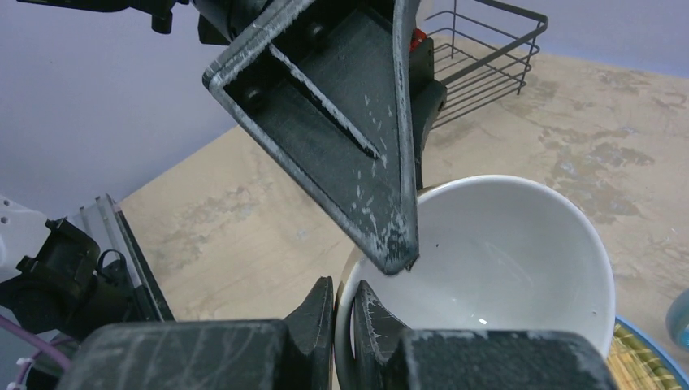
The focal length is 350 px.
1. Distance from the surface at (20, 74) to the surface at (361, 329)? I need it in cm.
Going straight from the surface at (361, 329) to the surface at (20, 74) covers 66.0 centimetres.
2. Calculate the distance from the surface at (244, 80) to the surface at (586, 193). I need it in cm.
The direct distance between the surface at (244, 80) and the surface at (586, 193) works out to 41.9 centimetres.
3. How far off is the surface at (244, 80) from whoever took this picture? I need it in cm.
The scene depth at the surface at (244, 80) is 10.9 centimetres.
